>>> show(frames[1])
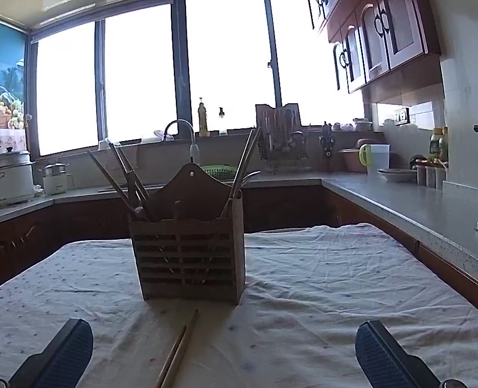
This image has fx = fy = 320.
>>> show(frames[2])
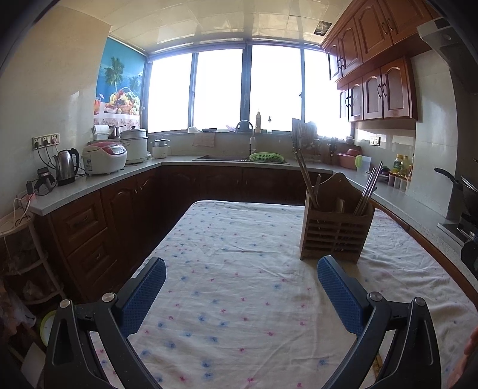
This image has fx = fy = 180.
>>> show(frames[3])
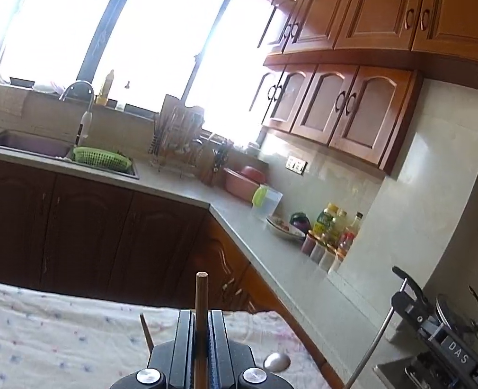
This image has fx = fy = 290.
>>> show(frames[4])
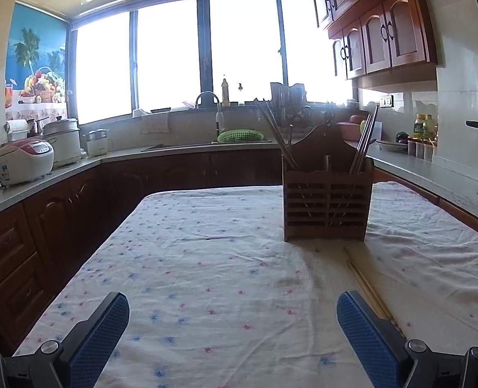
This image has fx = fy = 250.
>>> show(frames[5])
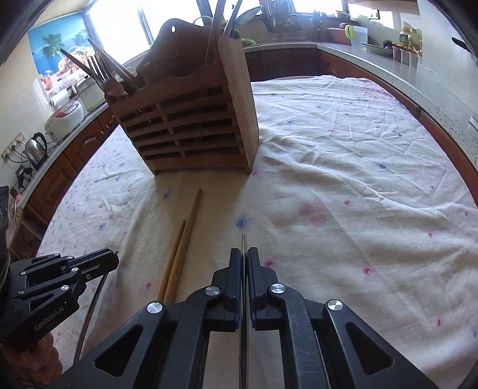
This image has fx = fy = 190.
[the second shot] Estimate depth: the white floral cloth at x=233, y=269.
0.360 m
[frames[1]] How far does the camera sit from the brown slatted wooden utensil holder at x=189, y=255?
0.386 m
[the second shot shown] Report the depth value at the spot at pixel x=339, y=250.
0.377 m
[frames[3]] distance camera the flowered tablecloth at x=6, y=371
0.275 m
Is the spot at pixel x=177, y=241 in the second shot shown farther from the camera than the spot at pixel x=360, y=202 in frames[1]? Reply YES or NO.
NO
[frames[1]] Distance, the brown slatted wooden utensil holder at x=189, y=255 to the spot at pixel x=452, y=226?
0.455 m
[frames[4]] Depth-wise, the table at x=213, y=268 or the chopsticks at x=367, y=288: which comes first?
the chopsticks
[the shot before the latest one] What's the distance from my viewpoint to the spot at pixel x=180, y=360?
0.197 m
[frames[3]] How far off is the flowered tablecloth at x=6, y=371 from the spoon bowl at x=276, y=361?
0.517 m
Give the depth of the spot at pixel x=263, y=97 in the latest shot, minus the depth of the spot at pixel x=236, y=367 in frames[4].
0.127 m
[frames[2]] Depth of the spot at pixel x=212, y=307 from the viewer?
0.268 m
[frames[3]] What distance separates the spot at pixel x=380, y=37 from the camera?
1.010 m
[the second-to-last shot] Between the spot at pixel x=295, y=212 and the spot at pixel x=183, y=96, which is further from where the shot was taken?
the spot at pixel x=183, y=96
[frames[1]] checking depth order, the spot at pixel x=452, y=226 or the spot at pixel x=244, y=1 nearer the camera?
the spot at pixel x=452, y=226
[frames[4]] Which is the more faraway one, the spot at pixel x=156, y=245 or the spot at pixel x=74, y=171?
the spot at pixel x=74, y=171
